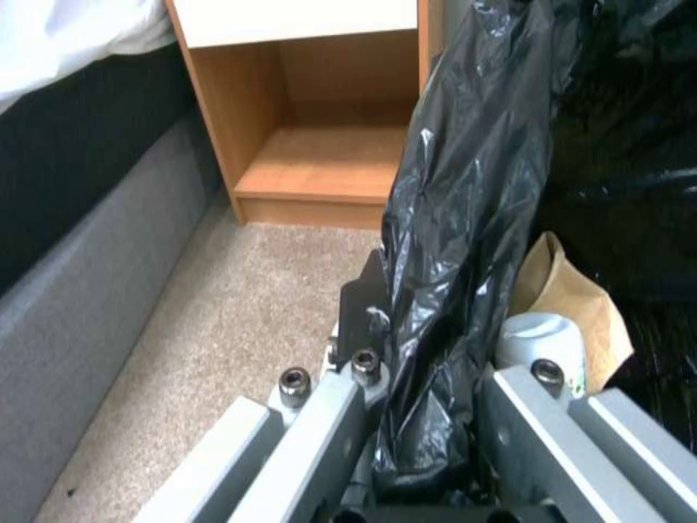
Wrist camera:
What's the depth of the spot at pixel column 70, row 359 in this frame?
roughly 18.5 inches
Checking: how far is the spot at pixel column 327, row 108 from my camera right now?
roughly 33.7 inches
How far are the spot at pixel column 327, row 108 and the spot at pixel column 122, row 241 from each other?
roughly 19.8 inches
